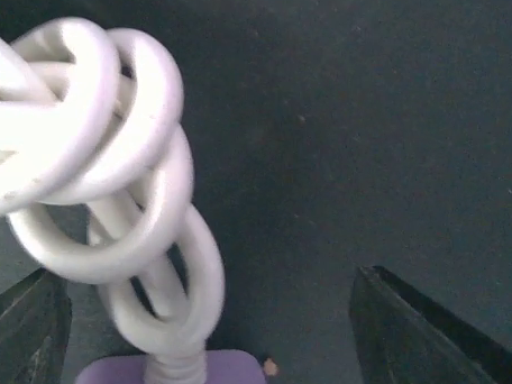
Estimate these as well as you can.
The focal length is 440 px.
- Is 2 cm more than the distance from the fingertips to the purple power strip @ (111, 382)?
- No.
